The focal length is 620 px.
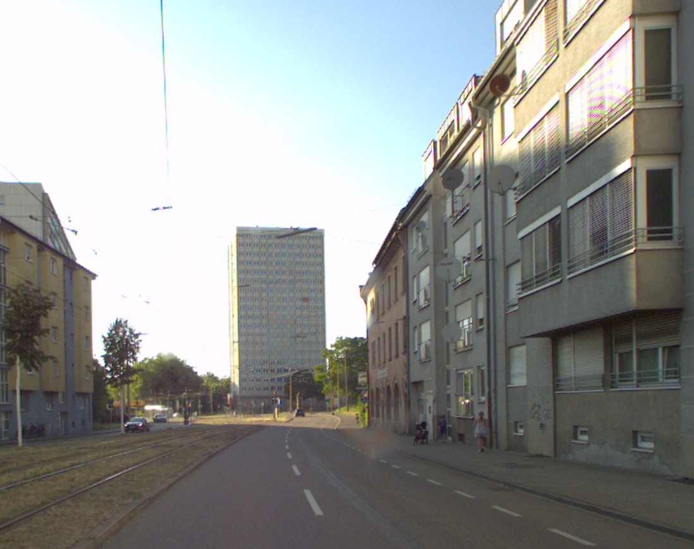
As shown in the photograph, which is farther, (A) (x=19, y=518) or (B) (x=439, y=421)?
(B) (x=439, y=421)

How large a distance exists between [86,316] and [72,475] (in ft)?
157

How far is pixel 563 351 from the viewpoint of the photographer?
18.7 metres

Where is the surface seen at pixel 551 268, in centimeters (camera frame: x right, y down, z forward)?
(496, 1, 1733)

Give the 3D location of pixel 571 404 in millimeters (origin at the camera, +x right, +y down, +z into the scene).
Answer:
(5907, 3548, 17826)

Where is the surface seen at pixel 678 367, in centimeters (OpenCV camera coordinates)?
(651, 198, 1390)

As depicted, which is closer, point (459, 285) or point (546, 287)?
point (546, 287)

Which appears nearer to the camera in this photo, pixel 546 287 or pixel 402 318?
pixel 546 287

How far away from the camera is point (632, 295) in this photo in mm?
13734

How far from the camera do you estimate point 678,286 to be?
1372 cm

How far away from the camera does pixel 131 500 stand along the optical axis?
8908mm

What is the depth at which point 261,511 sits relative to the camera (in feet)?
28.8

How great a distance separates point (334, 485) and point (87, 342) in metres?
49.6

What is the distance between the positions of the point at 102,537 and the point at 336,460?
43.4 ft

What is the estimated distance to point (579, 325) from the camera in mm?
16192

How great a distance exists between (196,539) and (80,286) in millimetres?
52518

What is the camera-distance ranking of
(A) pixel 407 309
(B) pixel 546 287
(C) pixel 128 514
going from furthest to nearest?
(A) pixel 407 309 → (B) pixel 546 287 → (C) pixel 128 514

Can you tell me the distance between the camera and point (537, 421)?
1965 centimetres

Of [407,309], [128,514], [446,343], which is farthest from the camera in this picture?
[407,309]

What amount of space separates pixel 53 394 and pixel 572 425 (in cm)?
4233

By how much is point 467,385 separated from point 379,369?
2255 cm

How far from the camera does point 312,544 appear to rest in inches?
262

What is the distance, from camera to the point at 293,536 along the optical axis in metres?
7.11
